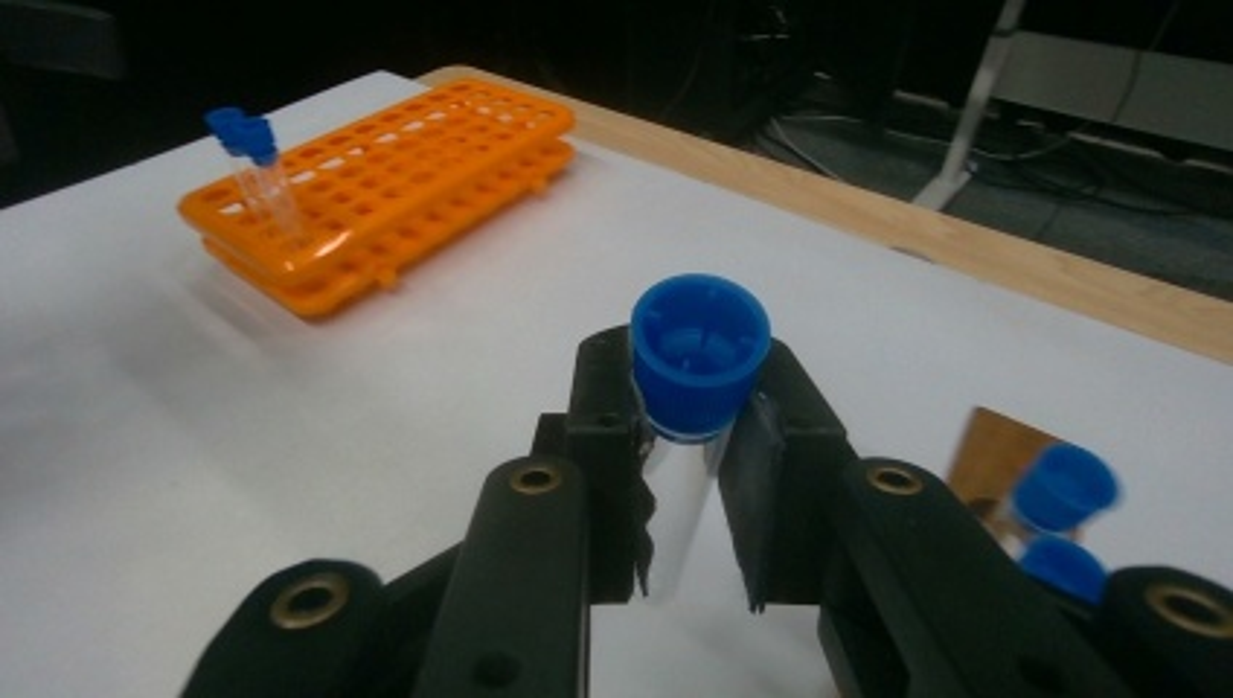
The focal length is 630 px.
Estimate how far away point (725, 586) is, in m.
0.249
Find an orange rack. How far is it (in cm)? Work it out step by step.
Position in the image: (417, 170)
Opposite edges: (227, 266), (572, 118)
Size in pixels = √((572 - 227)² + (266 - 118)²) = 375 px
Actual size ≈ 24.6 cm
Distance from the camera = focal length × actual size / size in pixels = 630 × 24.6 / 375 = 41.3 cm
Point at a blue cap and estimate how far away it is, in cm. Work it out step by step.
Position in the image: (699, 327)
Opposite edges: (635, 357), (763, 357)
Size in pixels = 763 - 635 = 128 px
Actual size ≈ 1.6 cm
Distance from the camera = focal length × actual size / size in pixels = 630 × 1.6 / 128 = 7.9 cm
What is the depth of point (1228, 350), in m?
0.360
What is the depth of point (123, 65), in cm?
26.7
